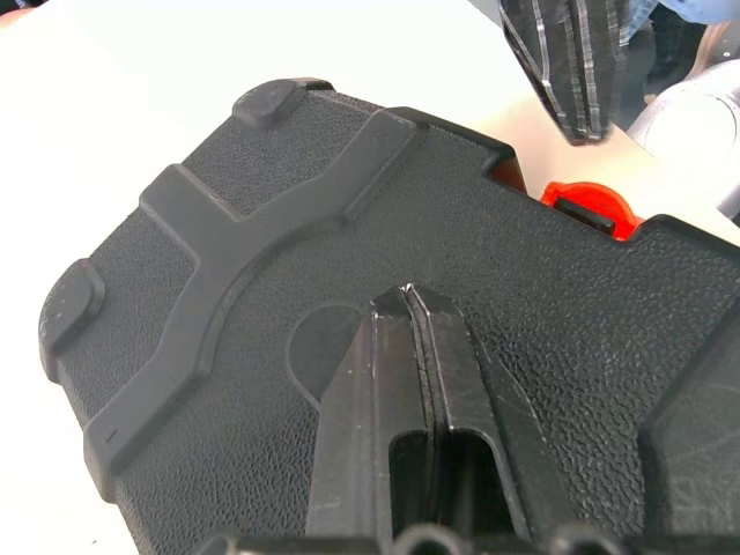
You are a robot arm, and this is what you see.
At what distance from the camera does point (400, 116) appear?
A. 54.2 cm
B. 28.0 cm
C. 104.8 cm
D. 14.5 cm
D

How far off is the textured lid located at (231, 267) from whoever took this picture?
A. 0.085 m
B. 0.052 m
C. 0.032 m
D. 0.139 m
D

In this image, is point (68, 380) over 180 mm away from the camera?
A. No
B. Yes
A

